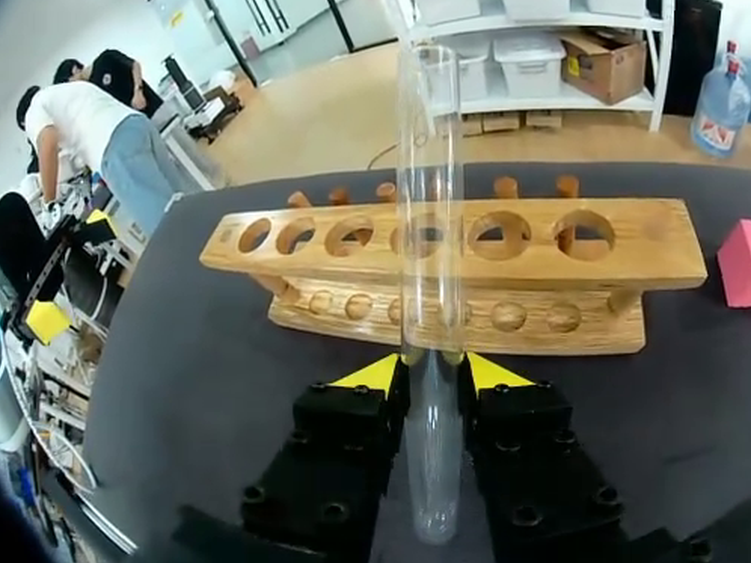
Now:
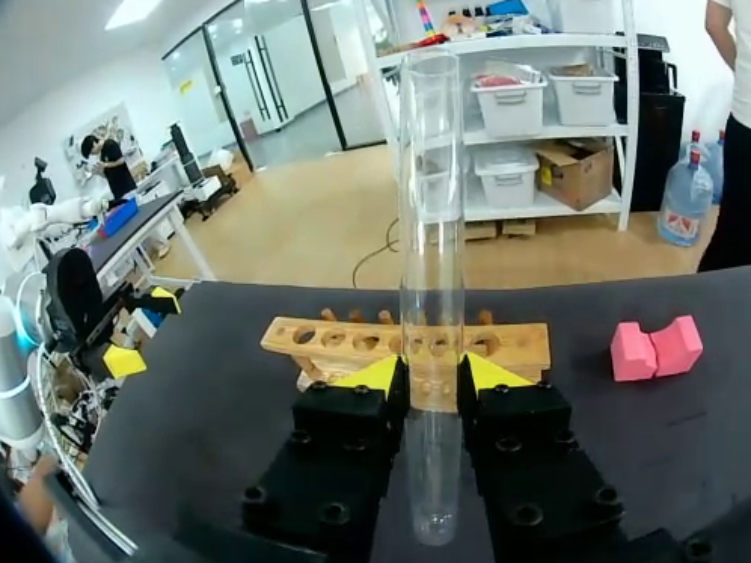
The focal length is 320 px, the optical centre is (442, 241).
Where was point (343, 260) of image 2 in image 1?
[357, 158]
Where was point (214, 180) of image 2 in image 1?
[217, 102]
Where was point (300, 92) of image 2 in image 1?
[300, 1]
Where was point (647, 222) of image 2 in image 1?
[680, 127]
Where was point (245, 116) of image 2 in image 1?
[244, 36]
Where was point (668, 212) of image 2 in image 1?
[704, 118]
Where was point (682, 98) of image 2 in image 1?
[719, 5]
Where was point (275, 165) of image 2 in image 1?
[279, 77]
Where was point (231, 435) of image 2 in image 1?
[199, 392]
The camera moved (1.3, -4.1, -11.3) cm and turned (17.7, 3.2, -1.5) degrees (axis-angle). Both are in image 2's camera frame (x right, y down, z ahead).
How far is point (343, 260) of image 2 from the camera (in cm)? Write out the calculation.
Match in image 1: (357, 158)
Lens distortion: small
With the camera's turn undone = (357, 158) rotated by (-17.7, -3.2, 1.5) degrees = (341, 256)
Disparity in y = 256 - 260 = -4 px, too small to triangulate
Depth ≈ 180.7 cm
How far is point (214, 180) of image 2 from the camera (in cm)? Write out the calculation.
Match in image 1: (217, 102)
Lens distortion: too large to triangulate
Depth ≈ 294.8 cm
